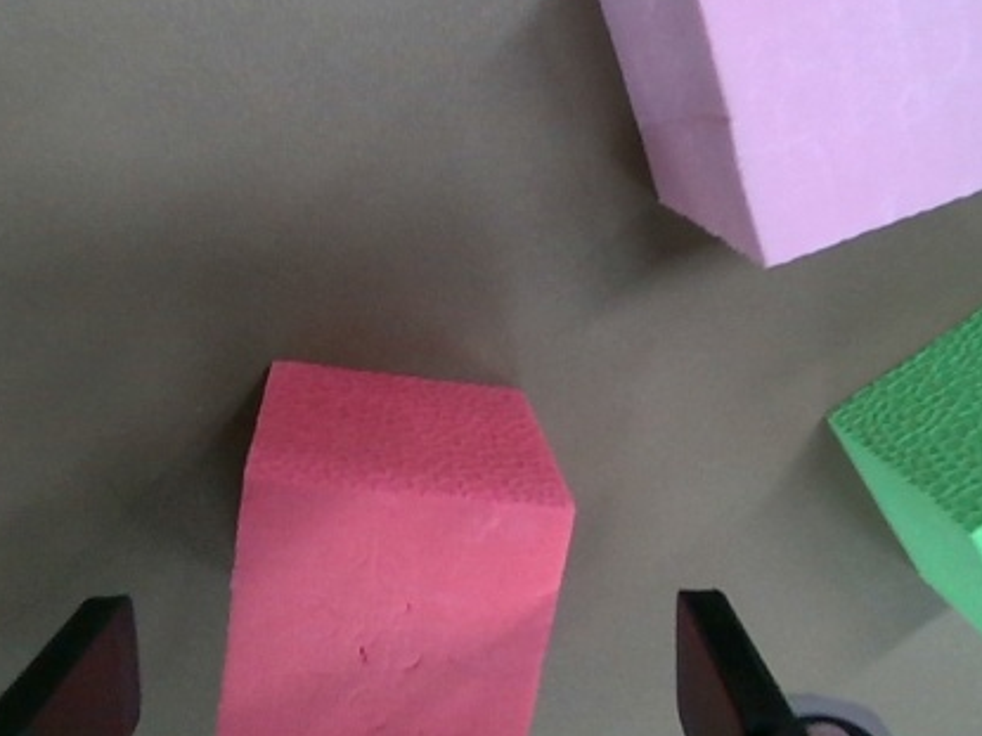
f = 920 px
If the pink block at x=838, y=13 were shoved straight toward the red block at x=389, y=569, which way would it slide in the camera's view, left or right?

left

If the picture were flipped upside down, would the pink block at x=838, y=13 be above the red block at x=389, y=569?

no

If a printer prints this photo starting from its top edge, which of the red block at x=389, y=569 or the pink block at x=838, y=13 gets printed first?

the pink block

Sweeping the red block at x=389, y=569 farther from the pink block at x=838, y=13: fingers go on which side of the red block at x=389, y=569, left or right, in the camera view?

right

